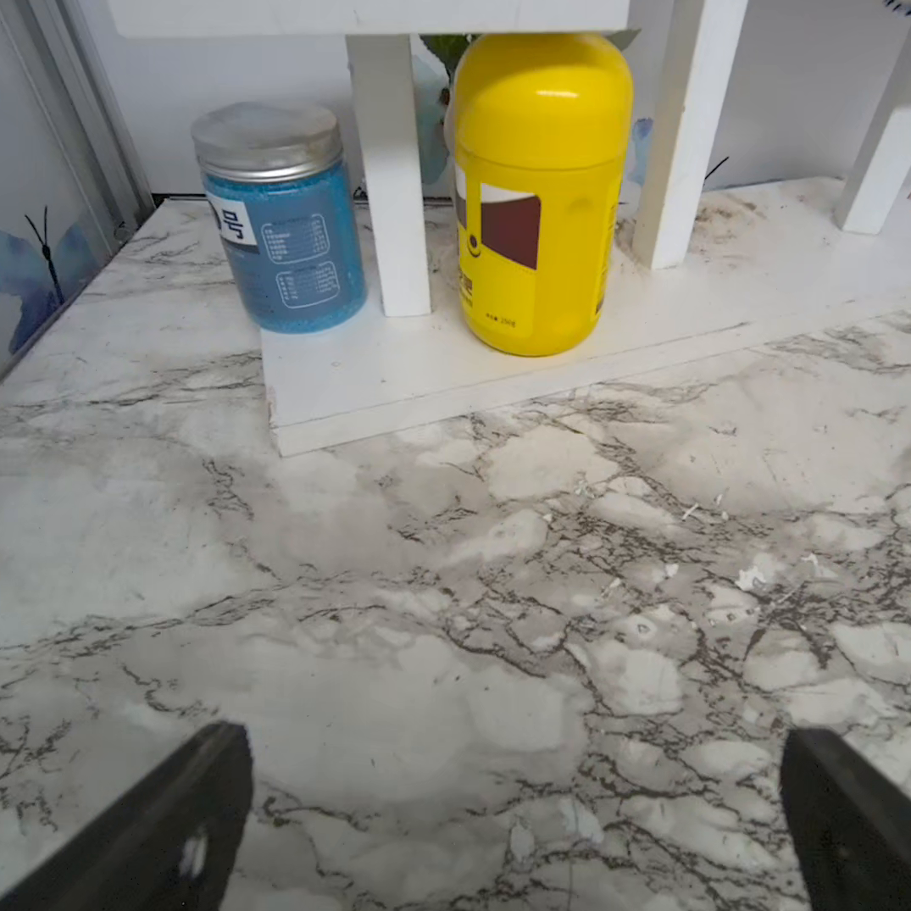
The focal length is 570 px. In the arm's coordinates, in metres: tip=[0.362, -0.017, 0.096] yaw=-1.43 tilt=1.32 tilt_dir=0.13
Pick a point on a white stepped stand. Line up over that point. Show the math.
White stepped stand: pixel (574, 361)
Spot straight below the gripper: (501, 888)
Gap right in the picture ≈ 0.031 m
Gap up in the picture ≈ 0.192 m
Picture right, in the arm's axes = (cos(yaw), sin(yaw)) = (cos(-1.43), sin(-1.43)) = (0.140, -0.990)
Picture up, in the arm's axes = (-sin(yaw), cos(yaw)) = (0.990, 0.140)
Move = gap right × picture right + gap up × picture up = 0.031 × (0.140, -0.990) + 0.192 × (0.990, 0.140) = (0.194, -0.004) m
Goal = tip + move = (0.362, -0.017) + (0.194, -0.004) = (0.556, -0.021) m
Distance to move = √(0.194² + (-0.004)²) = 0.194 m
Already lined up (within 0.02 m)? 0.194 ≥ 0.02, so no
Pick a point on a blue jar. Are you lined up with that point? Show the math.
Blue jar: pixel (277, 219)
Spot straight below the gripper: (501, 888)
Gap right in the picture ≈ -0.102 m
Gap up in the picture ≈ 0.201 m
Picture right, in the arm's axes = (cos(yaw), sin(yaw)) = (cos(-1.43), sin(-1.43)) = (0.140, -0.990)
Picture up, in the arm's axes = (-sin(yaw), cos(yaw)) = (0.990, 0.140)
Move = gap right × picture right + gap up × picture up = -0.102 × (0.140, -0.990) + 0.201 × (0.990, 0.140) = (0.185, 0.129) m
Goal = tip + move = (0.362, -0.017) + (0.185, 0.129) = (0.547, 0.112) m
Distance to move = √(0.185² + 0.129²) = 0.226 m
Lined up (within 0.02 m)? 0.226 ≥ 0.02, so no
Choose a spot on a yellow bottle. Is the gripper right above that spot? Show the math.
Yellow bottle: pixel (537, 194)
Spot straight below the gripper: (501, 888)
Gap right in the picture ≈ 0.008 m
Gap up in the picture ≈ 0.184 m
Picture right, in the arm's axes = (cos(yaw), sin(yaw)) = (cos(-1.43), sin(-1.43)) = (0.140, -0.990)
Picture up, in the arm's axes = (-sin(yaw), cos(yaw)) = (0.990, 0.140)
Move = gap right × picture right + gap up × picture up = 0.008 × (0.140, -0.990) + 0.184 × (0.990, 0.140) = (0.183, 0.018) m
Goal = tip + move = (0.362, -0.017) + (0.183, 0.018) = (0.545, 0.001) m
Distance to move = √(0.183² + 0.018²) = 0.184 m
Lined up (within 0.02 m)? 0.184 ≥ 0.02, so no
